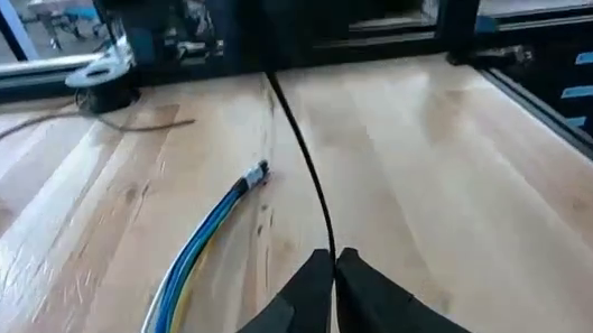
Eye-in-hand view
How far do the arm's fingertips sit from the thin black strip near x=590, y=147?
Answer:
That's about 24.7cm.
